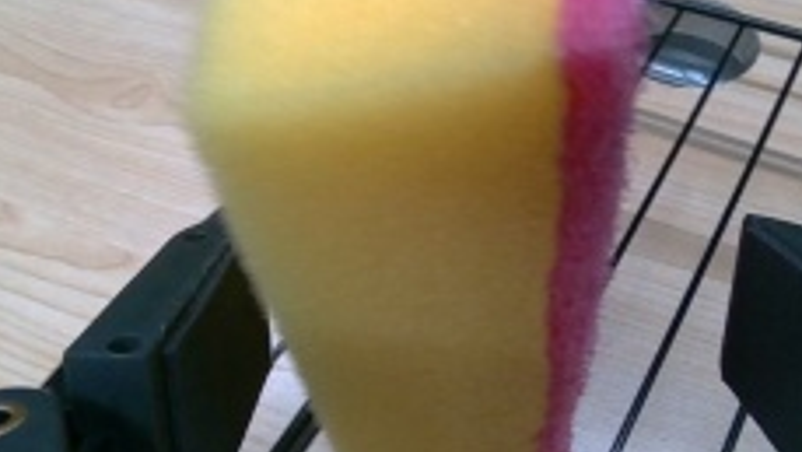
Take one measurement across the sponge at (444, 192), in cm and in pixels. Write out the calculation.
Actual size ≈ 2.8 cm
Opposite edges: (222, 192), (618, 192)
Size in the image = 618 - 222 = 396 px
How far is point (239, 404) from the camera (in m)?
0.089
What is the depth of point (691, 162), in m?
0.228
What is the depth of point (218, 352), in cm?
8.2
